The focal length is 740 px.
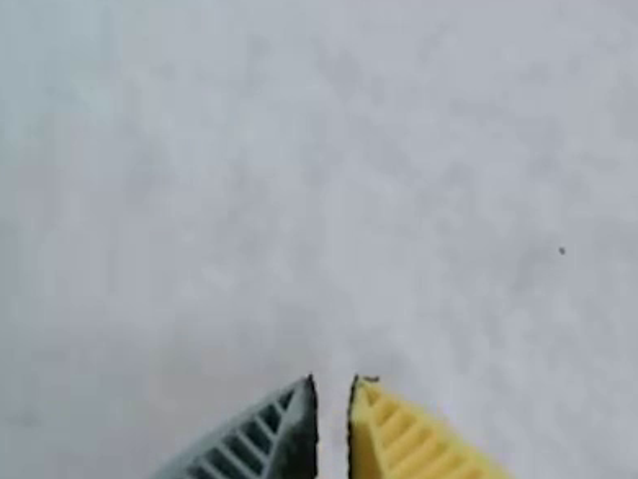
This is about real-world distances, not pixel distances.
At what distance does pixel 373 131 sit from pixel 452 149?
22 mm

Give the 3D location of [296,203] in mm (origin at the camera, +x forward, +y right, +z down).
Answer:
(196, -6, -9)

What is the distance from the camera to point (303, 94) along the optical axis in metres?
0.21

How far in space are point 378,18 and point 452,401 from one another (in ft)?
0.37

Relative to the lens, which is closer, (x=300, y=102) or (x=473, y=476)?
(x=473, y=476)

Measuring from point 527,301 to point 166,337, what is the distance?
0.295 feet

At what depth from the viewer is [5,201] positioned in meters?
0.20

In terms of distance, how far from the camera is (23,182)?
0.666ft

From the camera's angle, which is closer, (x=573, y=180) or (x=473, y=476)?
(x=473, y=476)

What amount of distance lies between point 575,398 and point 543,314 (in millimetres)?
21

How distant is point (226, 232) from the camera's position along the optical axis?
0.638 feet

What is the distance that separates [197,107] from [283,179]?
3.4cm

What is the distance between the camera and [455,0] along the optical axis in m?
0.22

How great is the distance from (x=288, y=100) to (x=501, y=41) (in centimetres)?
6.2

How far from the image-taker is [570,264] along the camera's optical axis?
0.18m

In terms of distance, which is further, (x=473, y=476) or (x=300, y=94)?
(x=300, y=94)

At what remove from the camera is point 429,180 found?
0.20m

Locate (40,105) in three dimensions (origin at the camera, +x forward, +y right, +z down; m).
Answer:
(0.211, -0.077, -0.037)

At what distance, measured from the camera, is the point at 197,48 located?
0.715 feet

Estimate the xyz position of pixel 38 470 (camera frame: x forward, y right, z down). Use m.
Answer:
(0.171, -0.064, 0.053)

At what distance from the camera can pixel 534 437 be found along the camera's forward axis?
166mm
